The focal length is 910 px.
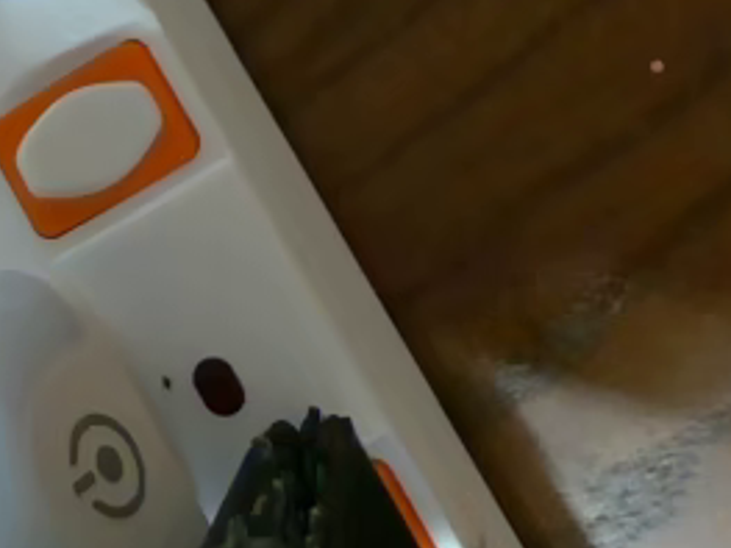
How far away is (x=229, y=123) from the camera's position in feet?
0.34

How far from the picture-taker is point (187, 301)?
103 mm

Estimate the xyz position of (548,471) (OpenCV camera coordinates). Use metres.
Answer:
(0.023, 0.025, 0.120)

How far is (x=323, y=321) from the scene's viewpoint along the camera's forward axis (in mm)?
105

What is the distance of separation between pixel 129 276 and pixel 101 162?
0.045 ft

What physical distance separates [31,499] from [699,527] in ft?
0.26

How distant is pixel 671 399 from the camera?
114mm

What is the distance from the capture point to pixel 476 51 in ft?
0.36

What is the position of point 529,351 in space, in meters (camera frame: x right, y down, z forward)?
(0.020, 0.009, 0.117)

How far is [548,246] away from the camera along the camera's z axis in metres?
0.11

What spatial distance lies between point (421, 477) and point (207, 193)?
0.04m

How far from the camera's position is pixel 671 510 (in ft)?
0.39

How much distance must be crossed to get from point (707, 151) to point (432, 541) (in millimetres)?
54

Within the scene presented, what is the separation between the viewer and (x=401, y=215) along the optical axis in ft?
0.39

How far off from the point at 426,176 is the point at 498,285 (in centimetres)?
1.6

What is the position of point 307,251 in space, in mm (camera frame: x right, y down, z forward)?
(-7, -3, 107)

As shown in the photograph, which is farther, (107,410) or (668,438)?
(668,438)

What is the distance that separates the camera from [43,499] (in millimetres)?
81

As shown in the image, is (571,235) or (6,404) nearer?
(6,404)
